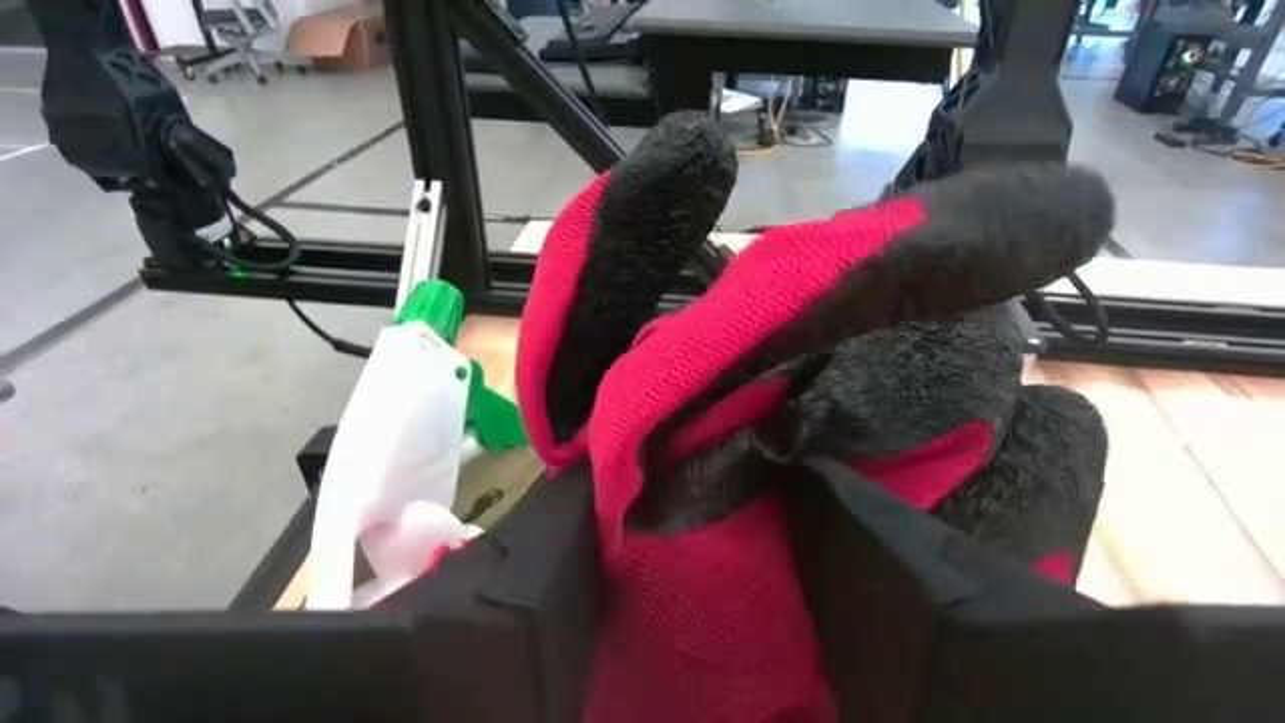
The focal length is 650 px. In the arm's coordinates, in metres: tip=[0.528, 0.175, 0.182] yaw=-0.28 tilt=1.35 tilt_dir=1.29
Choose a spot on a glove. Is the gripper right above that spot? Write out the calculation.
Glove: at (649, 394)
Spot straight below the gripper: below the image
Gap right in the image ≈ -0.008 m
Gap up in the image ≈ -0.014 m, after correcting for the viewing angle (in raw pixels, the point is above the landing spot)
Image right, in the arm's axes = (cos(yaw), sin(yaw)) = (cos(-0.28), sin(-0.28)) = (0.961, -0.276)
Image up, in the arm's axes = (-sin(yaw), cos(yaw)) = (0.276, 0.961)
Move = gap right × image right + gap up × image up = -0.008 × (0.961, -0.276) + (-0.014) × (0.276, 0.961) = (-0.012, -0.011) m
New position = tip + move = (0.528, 0.175) + (-0.012, -0.011) = (0.516, 0.164) m
Length of the move = √((-0.012)² + (-0.011)²) = 0.016 m
Lined up (within 0.02 m)? 0.016 < 0.02, so yes
